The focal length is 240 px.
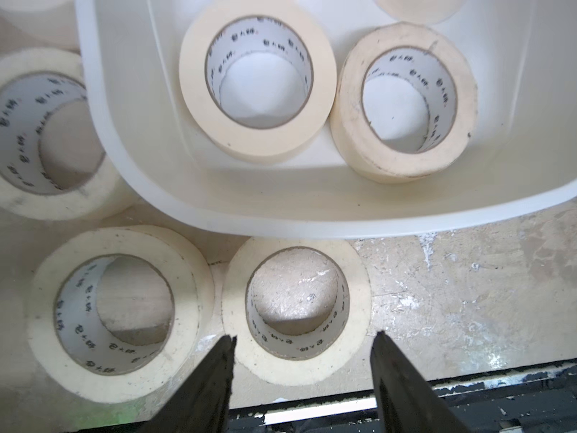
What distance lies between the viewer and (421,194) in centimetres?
19.8

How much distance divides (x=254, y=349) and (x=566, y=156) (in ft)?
0.836

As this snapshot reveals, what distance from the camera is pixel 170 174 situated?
14.7cm

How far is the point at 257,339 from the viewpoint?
18.8 centimetres

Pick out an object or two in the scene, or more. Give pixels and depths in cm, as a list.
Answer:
- roll (235,311): 18.7 cm

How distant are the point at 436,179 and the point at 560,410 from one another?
0.831 feet

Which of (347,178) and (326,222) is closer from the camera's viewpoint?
(326,222)

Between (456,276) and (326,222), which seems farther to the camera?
(456,276)

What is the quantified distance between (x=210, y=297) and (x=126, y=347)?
8.1 cm

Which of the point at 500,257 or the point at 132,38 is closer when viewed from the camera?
the point at 132,38

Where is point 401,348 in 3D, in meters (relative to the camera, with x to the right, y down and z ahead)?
(0.108, 0.117, 0.223)

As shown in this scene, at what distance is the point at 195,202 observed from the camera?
5.28 inches

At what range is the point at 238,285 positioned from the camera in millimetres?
186

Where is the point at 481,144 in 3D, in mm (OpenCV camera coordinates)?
(184, -63, 214)

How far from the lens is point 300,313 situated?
223mm

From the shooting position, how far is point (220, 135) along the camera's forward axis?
178 millimetres

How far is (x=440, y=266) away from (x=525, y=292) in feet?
0.313

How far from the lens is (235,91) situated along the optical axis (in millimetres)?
216
